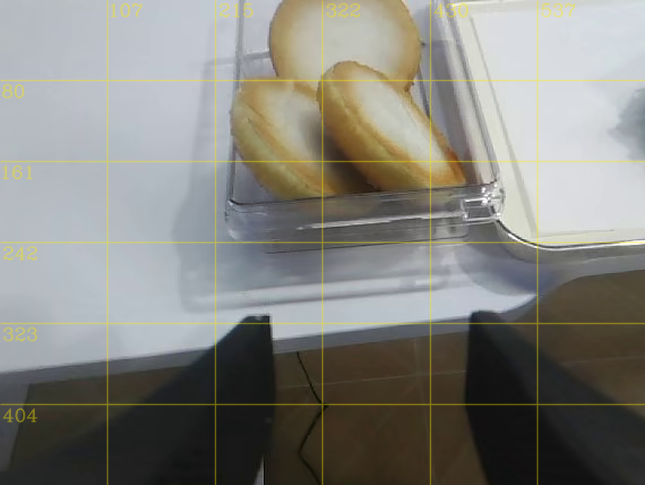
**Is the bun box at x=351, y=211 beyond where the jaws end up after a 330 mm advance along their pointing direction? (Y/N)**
N

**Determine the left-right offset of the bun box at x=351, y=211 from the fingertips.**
Left by 5 mm

